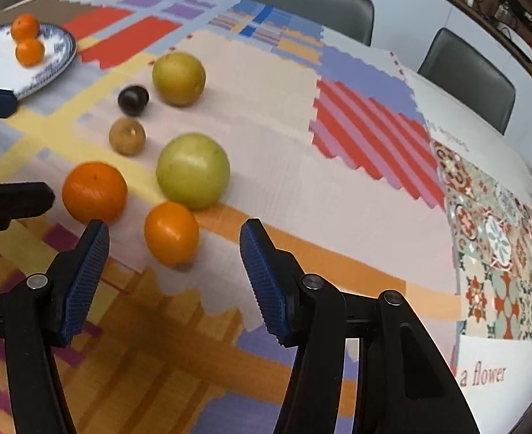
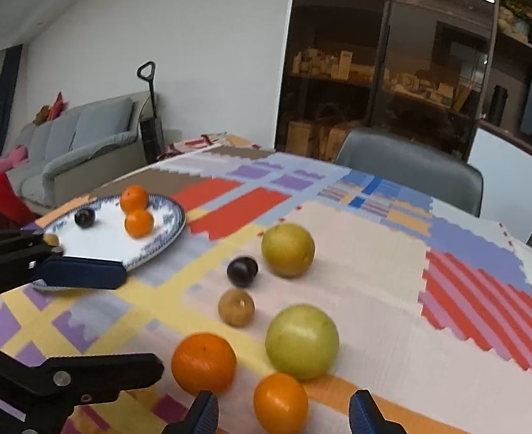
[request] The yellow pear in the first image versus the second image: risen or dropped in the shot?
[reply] risen
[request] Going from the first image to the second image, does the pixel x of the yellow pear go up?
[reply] yes
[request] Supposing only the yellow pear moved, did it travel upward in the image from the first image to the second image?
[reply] no
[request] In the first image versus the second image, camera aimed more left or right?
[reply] right
